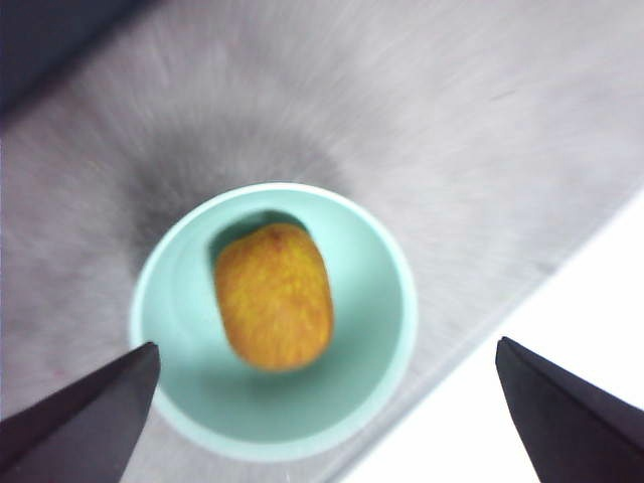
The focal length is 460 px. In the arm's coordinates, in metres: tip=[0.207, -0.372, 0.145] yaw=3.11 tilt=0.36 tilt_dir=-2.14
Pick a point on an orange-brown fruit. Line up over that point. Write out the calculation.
Orange-brown fruit: pixel (274, 297)
Spot straight below the gripper: (296, 299)
Gap right in the picture ≈ -0.010 m
Gap up in the picture ≈ 0.002 m
Picture right, in the arm's axes = (cos(yaw), sin(yaw)) = (cos(3.11), sin(3.11)) = (-1.000, 0.032)
Picture up, in the arm's axes = (-sin(yaw), cos(yaw)) = (-0.032, -1.000)
Move = gap right × picture right + gap up × picture up = -0.010 × (-1.000, 0.032) + 0.002 × (-0.032, -1.000) = (0.010, -0.002) m
Goal = tip + move = (0.207, -0.372) + (0.010, -0.002) = (0.217, -0.374) m
Distance to move = √(0.010² + (-0.002)²) = 0.010 m
Lined up to begin with (within 0.02 m)? 0.010 < 0.02, so yes
